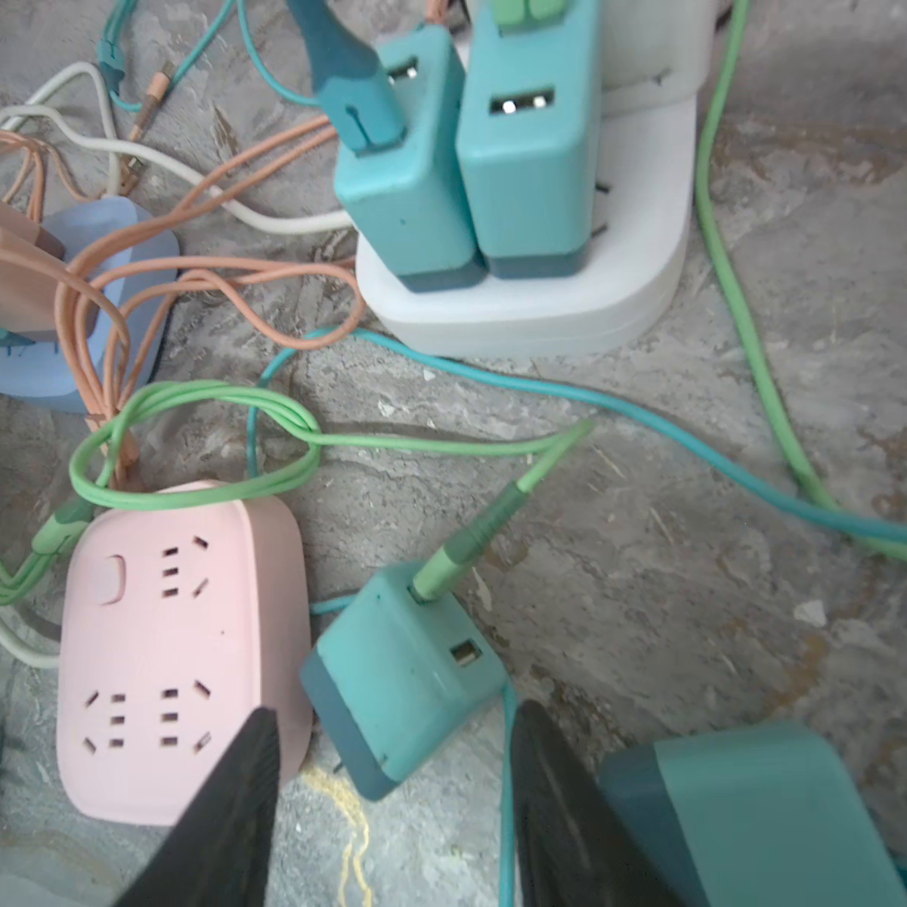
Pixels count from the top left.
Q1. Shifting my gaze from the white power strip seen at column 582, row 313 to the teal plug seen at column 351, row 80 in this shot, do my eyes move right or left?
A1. left

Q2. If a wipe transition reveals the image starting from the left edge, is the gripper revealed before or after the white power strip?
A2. before

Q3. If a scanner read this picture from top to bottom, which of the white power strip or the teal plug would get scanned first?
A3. the teal plug

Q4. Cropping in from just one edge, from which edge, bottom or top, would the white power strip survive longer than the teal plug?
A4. top

